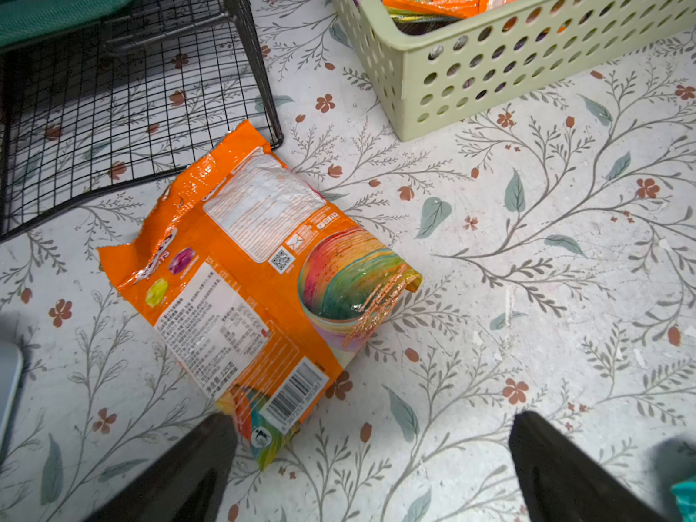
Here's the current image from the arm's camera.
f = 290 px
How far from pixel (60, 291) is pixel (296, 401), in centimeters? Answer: Approx. 19 centimeters.
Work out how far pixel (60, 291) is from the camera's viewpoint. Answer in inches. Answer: Approx. 9 inches.
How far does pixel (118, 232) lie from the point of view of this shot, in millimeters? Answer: Approx. 227 millimeters.
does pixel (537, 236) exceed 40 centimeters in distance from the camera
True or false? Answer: False.
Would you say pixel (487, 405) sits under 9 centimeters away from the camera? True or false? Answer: False.
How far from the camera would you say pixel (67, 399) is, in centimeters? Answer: Approx. 20 centimeters.
